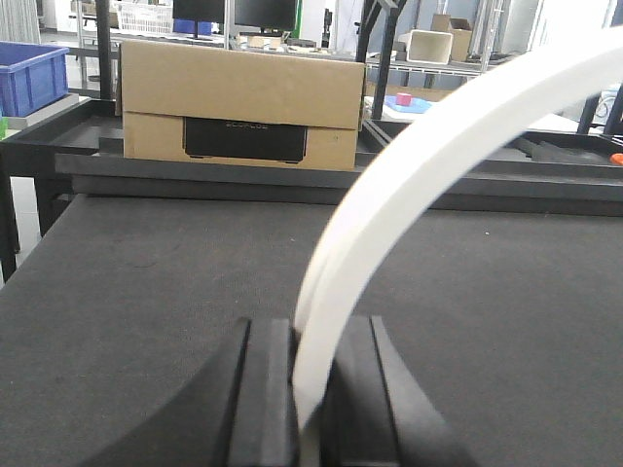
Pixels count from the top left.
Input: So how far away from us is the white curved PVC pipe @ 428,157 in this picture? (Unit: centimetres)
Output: approximately 7.9 cm
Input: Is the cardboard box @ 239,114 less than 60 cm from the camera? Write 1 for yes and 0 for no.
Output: 0
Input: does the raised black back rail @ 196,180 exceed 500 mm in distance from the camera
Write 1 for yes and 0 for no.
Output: 1
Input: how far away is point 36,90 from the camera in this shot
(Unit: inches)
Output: approximately 57.1 in
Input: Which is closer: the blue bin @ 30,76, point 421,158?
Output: point 421,158
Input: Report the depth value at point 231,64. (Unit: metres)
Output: approximately 0.883 m
